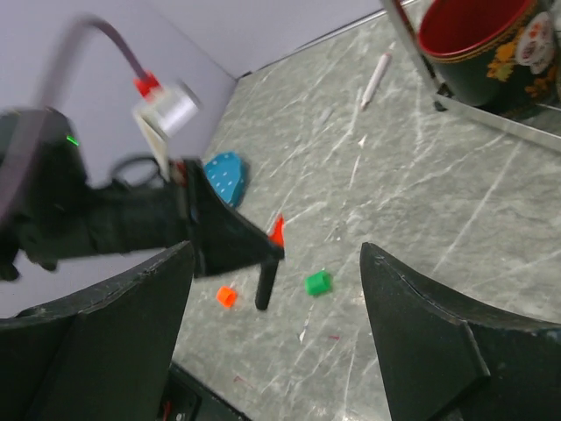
- Measure how much further back pixel [302, 226] is relative to the silver cylindrical connector at [166, 106]. (in centimetres)
- 27.4 centimetres.
- Is pixel [272, 379] more than 90 centimetres from where the picture was taken? Answer yes or no.
- No.
- Give me the range from the camera to pixel [442, 407]. (in centimetres)
- 7.2 centimetres.
- What is the true 3D distance from pixel [302, 226] to pixel [392, 112], in centimetres?
- 21.9 centimetres.
- How far into the scene is pixel [141, 55], counting from the camera, in centimetres?
- 83.0 centimetres.
